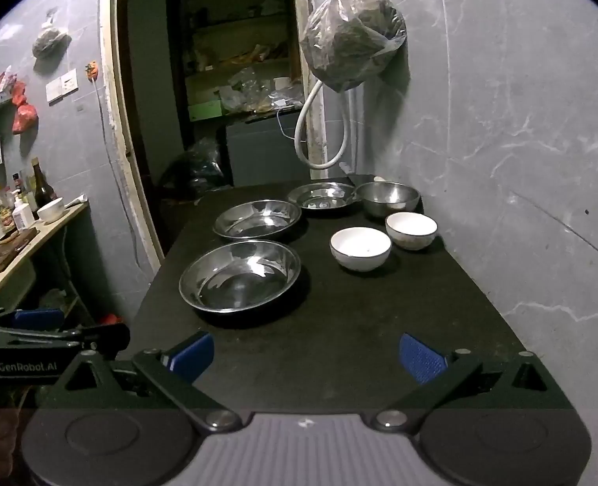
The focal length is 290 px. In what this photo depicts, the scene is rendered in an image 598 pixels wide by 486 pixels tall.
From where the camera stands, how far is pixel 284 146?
4.360ft

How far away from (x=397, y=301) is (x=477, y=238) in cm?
14.6

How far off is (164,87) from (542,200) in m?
2.214

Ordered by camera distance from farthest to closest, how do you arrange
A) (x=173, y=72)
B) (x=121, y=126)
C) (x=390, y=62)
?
(x=173, y=72) → (x=121, y=126) → (x=390, y=62)

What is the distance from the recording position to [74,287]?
3.323 ft

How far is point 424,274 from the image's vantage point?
37.9 centimetres

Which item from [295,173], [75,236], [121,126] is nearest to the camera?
[121,126]

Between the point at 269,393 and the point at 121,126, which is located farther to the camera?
the point at 121,126

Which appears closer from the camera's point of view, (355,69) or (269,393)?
(269,393)

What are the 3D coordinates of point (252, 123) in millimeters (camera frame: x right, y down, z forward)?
(-217, -560, 1269)

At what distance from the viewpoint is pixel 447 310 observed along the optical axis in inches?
12.23

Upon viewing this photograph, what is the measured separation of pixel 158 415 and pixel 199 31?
237.9 centimetres

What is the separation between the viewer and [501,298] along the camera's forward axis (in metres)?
0.293

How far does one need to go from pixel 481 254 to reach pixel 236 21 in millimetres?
2221

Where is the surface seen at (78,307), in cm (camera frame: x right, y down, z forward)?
(-102.2, 27.3, 103.4)

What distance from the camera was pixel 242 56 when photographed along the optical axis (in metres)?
1.779

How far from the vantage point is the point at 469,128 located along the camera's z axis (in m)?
0.321

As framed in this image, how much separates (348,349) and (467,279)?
0.682 feet

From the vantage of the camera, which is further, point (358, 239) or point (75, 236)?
point (75, 236)

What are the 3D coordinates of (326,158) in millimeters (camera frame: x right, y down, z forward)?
(97, -300, 1002)

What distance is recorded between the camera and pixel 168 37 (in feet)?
5.251

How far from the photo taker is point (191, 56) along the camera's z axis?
1.726 m

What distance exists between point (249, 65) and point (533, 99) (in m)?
2.093
